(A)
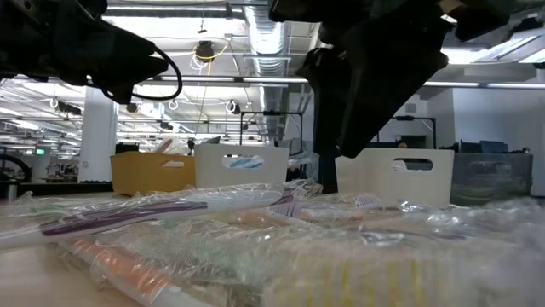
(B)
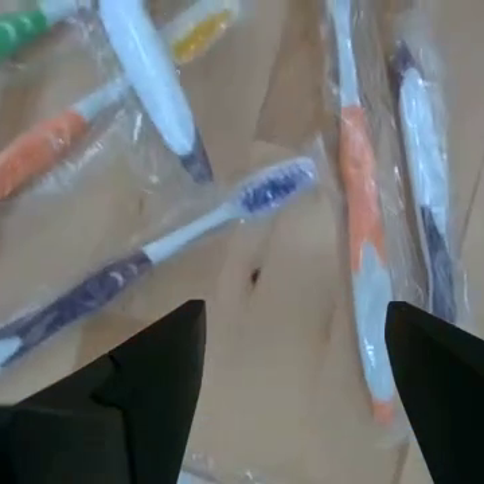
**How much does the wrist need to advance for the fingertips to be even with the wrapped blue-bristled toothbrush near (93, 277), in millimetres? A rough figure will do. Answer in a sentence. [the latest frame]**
Projected onto the approach axis, the distance from the fingertips to the wrapped blue-bristled toothbrush near (93, 277) comes to 44mm.

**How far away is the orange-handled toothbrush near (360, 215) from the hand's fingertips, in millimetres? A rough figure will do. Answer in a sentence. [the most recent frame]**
The orange-handled toothbrush near (360, 215) lies roughly 69mm from the fingertips.

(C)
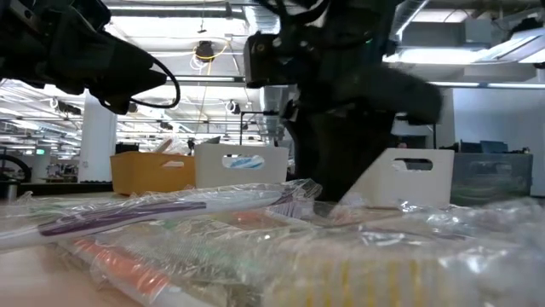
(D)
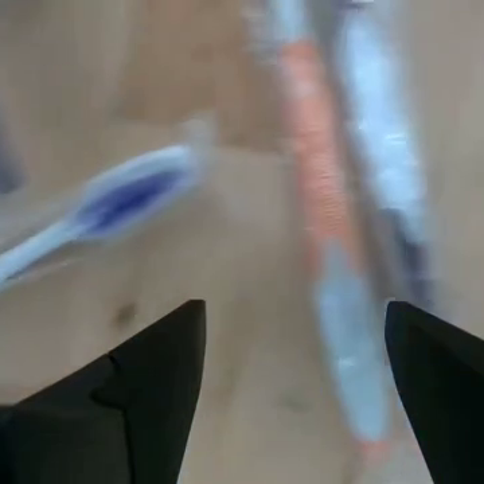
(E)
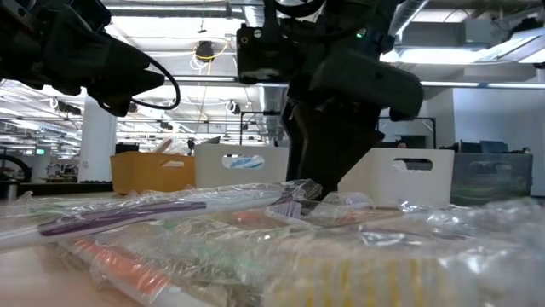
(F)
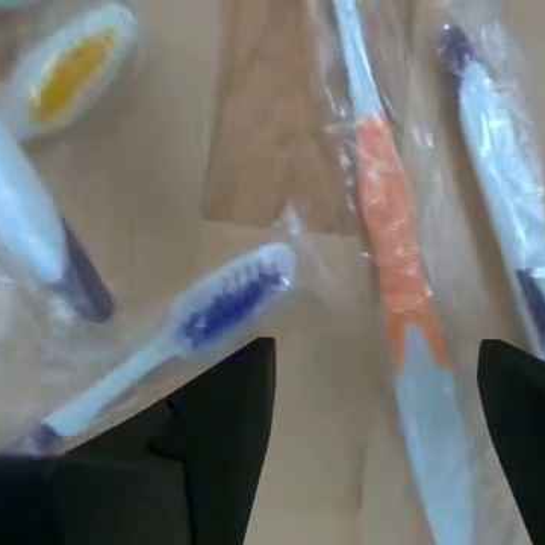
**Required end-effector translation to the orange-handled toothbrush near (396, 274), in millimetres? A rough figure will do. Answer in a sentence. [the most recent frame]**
Seen from the gripper's frame, the fingertips reach the orange-handled toothbrush near (396, 274) by moving 5mm right, 13mm up and 19mm forward.

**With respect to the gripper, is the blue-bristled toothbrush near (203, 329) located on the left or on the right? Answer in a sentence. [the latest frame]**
Measured against the claw, the blue-bristled toothbrush near (203, 329) lies left.

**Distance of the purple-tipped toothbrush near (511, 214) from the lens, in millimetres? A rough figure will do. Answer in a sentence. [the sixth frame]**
In camera coordinates, the purple-tipped toothbrush near (511, 214) has a depth of 126mm.

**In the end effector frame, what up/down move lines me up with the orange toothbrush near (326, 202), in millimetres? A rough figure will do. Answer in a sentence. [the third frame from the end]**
The TCP, moving up or down in the tool frame to center on the orange toothbrush near (326, 202), needs to go 24mm up.

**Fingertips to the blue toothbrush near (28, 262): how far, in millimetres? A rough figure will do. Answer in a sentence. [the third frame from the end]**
Measured at the fingertips, my distance to the blue toothbrush near (28, 262) is 69mm.

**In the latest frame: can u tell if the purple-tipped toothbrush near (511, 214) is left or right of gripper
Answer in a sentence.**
Relative to the end effector, the purple-tipped toothbrush near (511, 214) falls on the right.

